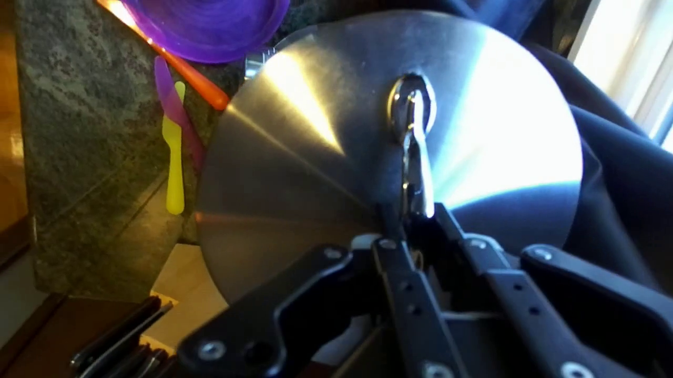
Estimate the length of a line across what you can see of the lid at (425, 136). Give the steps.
Real size: about 16.5 cm
Edges: (201, 175), (570, 112)
Size in the image = sqrt((570 - 201)^2 + (175 - 112)^2) = 374 px
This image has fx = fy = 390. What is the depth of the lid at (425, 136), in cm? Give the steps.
Distance = focal length * real size / size in the image = 390 * 16.5 / 374 = 17.2 cm
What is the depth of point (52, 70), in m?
0.438
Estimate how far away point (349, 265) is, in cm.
11.7
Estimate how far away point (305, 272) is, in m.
0.111
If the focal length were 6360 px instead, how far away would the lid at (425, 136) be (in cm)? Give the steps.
Distance = focal length * real size / size in the image = 6360 * 16.5 / 374 = 280.6 cm
